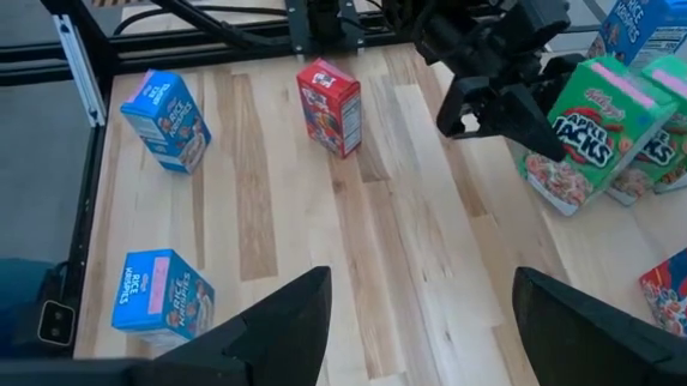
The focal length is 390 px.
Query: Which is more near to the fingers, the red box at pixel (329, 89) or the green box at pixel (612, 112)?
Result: green box
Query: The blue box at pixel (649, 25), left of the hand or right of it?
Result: right
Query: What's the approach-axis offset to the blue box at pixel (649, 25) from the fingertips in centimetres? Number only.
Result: 32
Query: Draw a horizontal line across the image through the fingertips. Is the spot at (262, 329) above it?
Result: no
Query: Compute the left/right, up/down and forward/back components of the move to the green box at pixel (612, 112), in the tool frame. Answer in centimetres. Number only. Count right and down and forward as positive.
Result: [16, -3, 21]
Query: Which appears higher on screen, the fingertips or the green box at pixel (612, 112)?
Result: the green box at pixel (612, 112)
